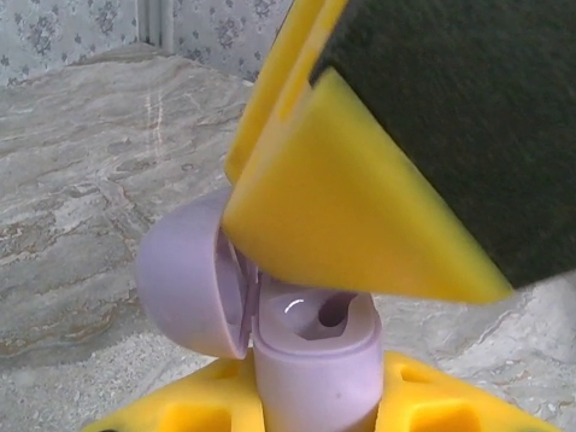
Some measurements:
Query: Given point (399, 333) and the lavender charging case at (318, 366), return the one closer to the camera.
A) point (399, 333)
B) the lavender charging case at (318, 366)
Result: B
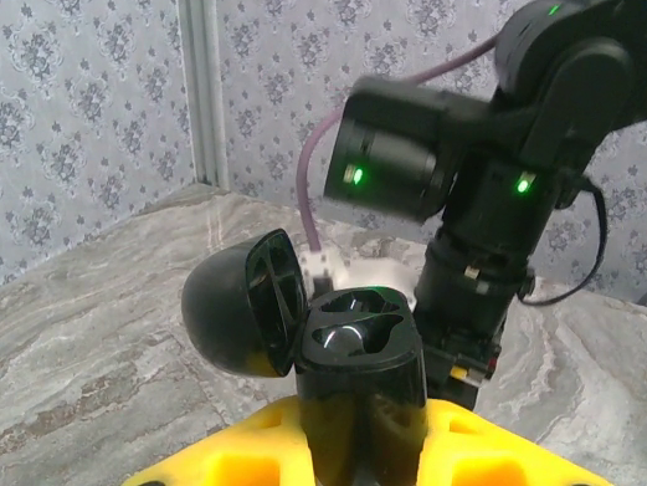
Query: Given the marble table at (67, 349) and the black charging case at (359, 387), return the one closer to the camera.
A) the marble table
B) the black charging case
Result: B
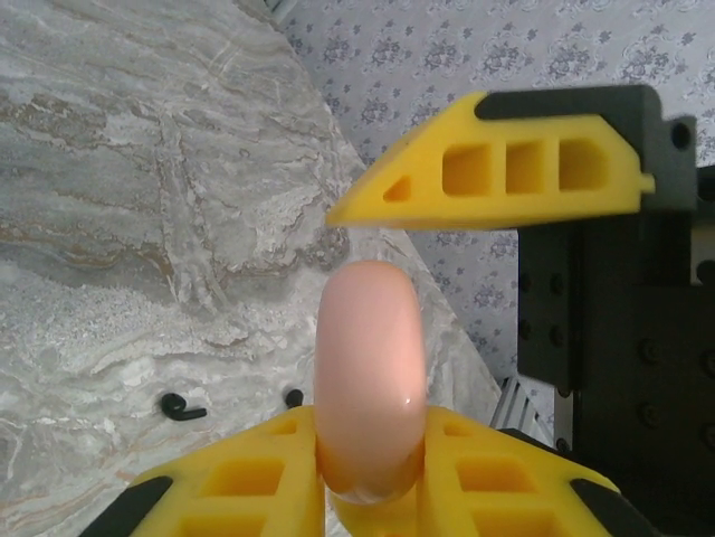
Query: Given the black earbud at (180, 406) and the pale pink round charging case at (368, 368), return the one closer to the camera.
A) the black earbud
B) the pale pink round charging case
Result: B
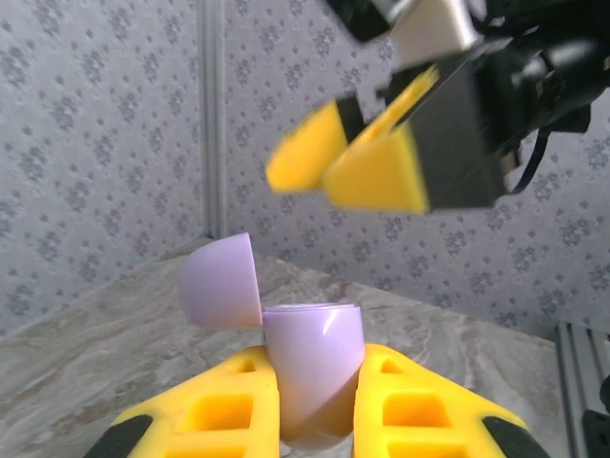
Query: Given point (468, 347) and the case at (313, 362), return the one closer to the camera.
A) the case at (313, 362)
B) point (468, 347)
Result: A
